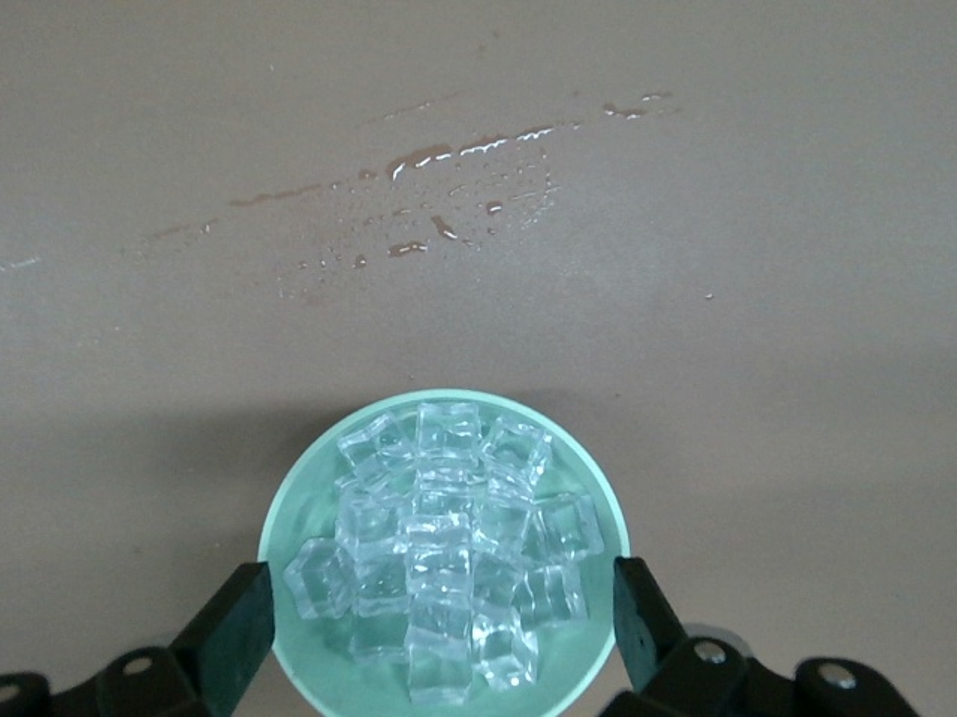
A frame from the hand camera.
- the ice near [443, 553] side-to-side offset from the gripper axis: left by 0.3cm
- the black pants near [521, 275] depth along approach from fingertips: not in the image
